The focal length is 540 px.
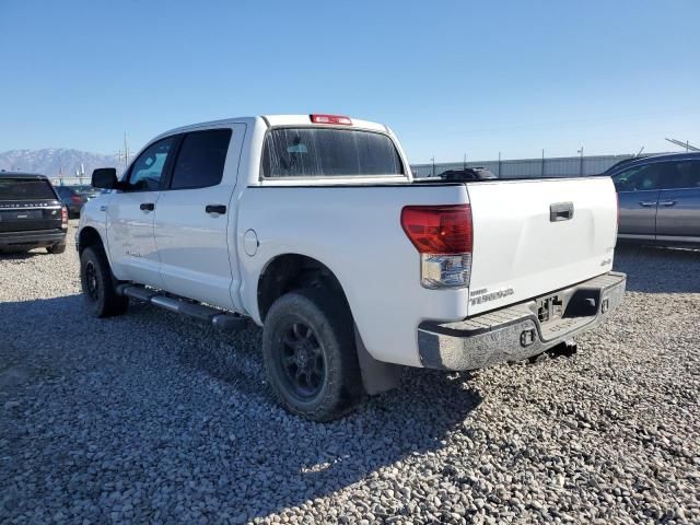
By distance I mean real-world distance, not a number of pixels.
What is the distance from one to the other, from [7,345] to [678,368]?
6.17 meters

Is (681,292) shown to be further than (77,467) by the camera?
Yes

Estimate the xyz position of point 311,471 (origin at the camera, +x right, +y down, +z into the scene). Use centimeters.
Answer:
(-21, 115, 300)

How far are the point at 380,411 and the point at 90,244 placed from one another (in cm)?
467

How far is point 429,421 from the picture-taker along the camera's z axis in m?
3.53

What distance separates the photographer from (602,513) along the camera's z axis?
2.57 m

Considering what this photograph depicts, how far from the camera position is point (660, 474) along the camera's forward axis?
113 inches

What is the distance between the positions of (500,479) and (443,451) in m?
0.40

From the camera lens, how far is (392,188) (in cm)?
289

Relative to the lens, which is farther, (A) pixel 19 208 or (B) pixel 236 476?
(A) pixel 19 208

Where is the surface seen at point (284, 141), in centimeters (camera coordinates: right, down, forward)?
(-51, -95, 429)

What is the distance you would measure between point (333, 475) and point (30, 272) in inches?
369

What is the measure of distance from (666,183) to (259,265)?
798 centimetres

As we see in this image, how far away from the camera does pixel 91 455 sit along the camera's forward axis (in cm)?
318

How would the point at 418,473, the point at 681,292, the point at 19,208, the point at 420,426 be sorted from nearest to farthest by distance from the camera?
the point at 418,473 → the point at 420,426 → the point at 681,292 → the point at 19,208

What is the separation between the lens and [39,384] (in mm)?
4305

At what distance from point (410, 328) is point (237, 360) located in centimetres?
236

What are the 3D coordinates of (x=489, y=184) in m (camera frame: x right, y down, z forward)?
(0.73, -0.41, 2.86)

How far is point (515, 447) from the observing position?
3148mm

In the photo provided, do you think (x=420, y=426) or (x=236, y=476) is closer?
(x=236, y=476)

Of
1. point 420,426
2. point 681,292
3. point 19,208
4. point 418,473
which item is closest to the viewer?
point 418,473

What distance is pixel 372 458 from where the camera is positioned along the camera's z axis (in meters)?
3.12

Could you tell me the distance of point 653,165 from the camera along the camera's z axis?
30.4ft
